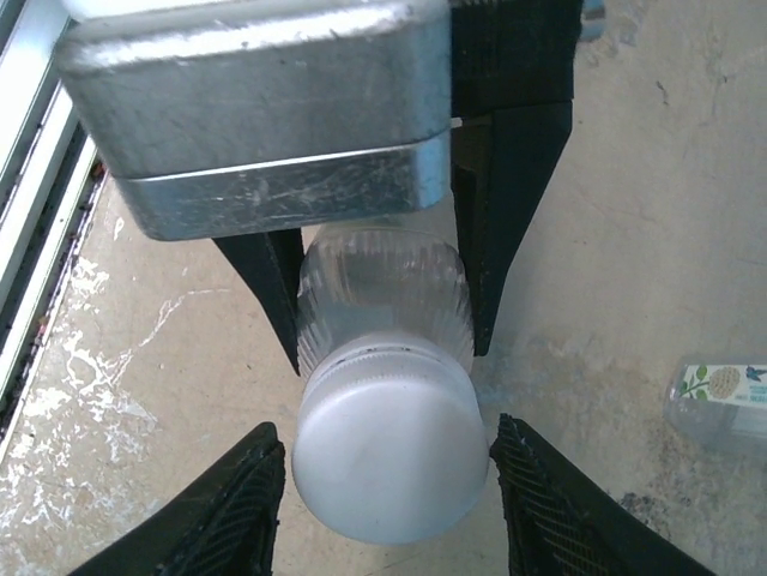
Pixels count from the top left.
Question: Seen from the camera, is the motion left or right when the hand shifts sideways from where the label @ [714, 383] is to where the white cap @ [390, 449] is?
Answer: left

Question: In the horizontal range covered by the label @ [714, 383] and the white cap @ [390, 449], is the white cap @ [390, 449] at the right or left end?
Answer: left

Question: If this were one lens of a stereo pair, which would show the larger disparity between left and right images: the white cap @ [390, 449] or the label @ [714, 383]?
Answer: the white cap

